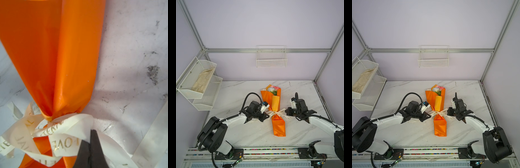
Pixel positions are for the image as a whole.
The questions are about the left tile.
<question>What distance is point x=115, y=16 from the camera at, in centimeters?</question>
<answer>17.0 centimeters.</answer>
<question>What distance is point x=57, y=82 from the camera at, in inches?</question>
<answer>5.6 inches.</answer>
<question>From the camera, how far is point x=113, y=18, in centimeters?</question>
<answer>17.1 centimeters.</answer>
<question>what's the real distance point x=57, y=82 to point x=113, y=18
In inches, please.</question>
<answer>5.9 inches.</answer>
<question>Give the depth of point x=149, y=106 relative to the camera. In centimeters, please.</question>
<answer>13.2 centimeters.</answer>
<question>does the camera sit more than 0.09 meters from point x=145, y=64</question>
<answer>Yes.</answer>
